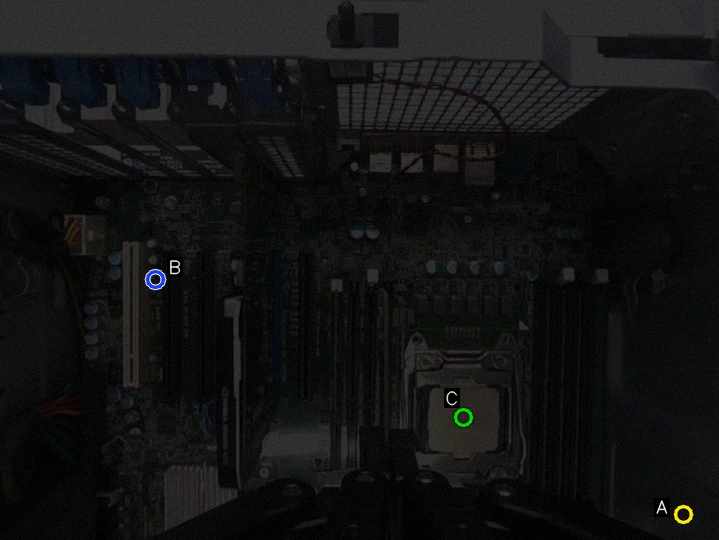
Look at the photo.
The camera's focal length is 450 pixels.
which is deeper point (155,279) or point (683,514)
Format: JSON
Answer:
{"answer": "point (155,279)"}
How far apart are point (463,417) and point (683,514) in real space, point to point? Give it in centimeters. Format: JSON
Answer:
{"answer_cm": 11.3}
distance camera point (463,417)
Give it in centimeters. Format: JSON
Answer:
{"answer_cm": 26.8}
